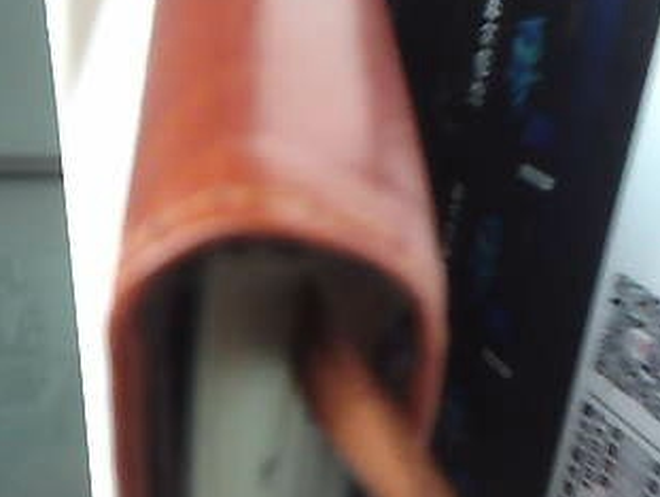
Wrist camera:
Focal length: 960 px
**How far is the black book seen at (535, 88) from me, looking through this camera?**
Depth: 0.168 m.

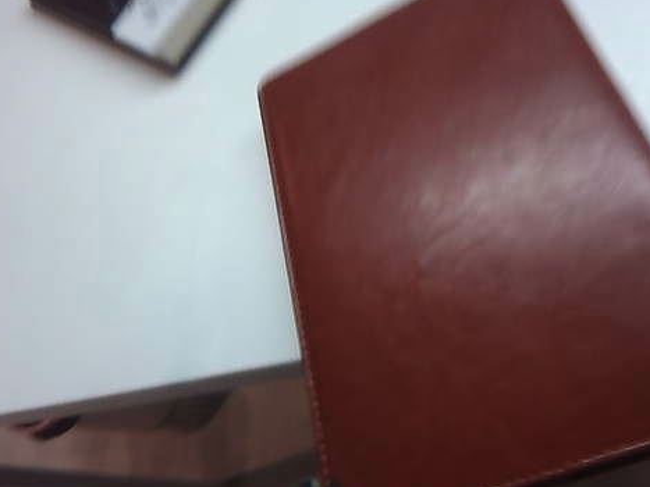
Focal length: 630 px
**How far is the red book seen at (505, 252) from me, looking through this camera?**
Depth: 0.217 m.

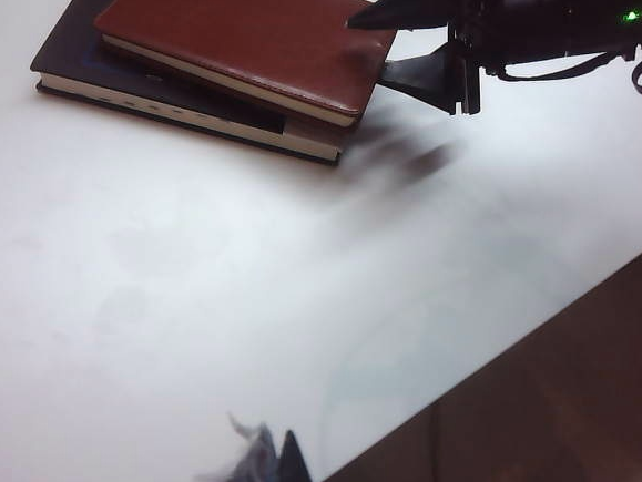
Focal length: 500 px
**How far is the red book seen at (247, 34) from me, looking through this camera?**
Depth: 0.417 m.

